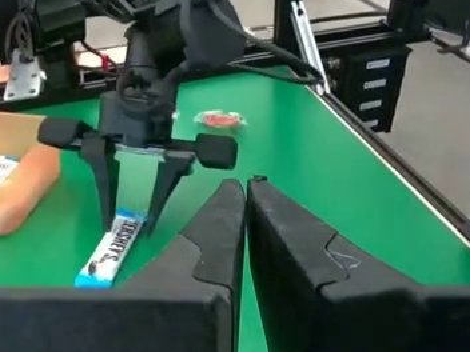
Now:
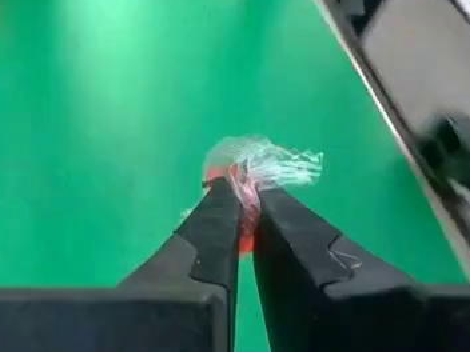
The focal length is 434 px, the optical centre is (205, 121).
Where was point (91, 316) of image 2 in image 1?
on the gripper
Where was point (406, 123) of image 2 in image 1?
[456, 212]
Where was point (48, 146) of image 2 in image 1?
hidden
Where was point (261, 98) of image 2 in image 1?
hidden
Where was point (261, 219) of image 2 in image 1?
on the gripper
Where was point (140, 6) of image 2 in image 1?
hidden
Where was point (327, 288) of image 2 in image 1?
on the gripper
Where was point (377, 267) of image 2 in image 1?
on the gripper
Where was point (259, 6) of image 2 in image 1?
[287, 130]
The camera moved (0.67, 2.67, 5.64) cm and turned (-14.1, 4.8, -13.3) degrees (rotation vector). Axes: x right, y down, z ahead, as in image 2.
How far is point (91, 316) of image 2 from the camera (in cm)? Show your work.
Match in image 1: it moves with the camera, so can't triangulate
Depth by eye ≈ 3.5 cm
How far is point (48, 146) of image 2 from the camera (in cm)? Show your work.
Match in image 1: hidden, so can't triangulate
Depth by eye ≈ 31.2 cm
